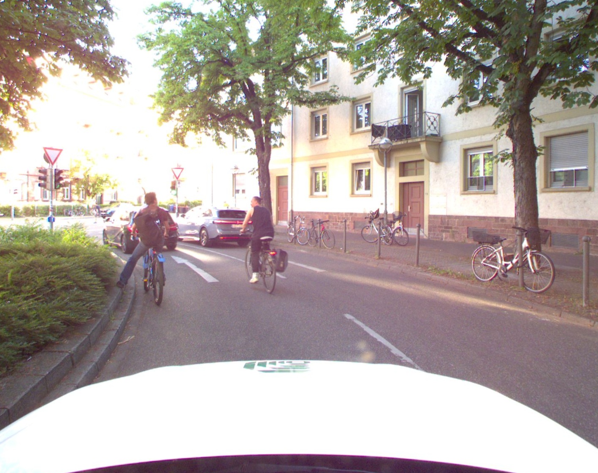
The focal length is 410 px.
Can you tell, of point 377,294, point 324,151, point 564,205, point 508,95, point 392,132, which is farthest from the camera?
point 324,151

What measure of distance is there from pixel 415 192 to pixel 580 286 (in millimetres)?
10431

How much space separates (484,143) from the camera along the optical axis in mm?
14422

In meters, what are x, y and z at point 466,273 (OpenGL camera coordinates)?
(3.49, -0.73, -9.03)

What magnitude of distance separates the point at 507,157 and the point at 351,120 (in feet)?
35.1

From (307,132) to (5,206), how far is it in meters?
32.5

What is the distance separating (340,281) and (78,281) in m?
5.03

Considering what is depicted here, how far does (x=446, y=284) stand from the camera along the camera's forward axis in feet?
27.8

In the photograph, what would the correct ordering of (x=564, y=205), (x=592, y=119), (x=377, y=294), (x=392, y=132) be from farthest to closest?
(x=392, y=132)
(x=564, y=205)
(x=592, y=119)
(x=377, y=294)

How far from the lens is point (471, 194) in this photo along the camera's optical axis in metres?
15.1

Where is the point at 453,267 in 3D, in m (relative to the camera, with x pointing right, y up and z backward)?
(3.57, -0.68, -9.98)

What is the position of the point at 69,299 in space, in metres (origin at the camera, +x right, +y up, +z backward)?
(-2.55, -0.68, -4.40)

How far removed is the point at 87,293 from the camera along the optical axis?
15.9ft

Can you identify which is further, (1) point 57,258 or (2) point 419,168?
(2) point 419,168

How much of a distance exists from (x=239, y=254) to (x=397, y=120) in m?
9.94

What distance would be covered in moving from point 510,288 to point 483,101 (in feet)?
15.5

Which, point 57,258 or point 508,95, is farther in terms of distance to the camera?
point 508,95

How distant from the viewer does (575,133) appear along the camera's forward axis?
11913 millimetres

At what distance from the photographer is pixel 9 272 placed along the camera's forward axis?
4545mm

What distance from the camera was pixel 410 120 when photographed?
632 inches

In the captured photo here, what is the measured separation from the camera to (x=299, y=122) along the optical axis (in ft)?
75.5

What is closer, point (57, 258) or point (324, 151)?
point (57, 258)

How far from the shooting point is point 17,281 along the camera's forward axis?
4.41 meters
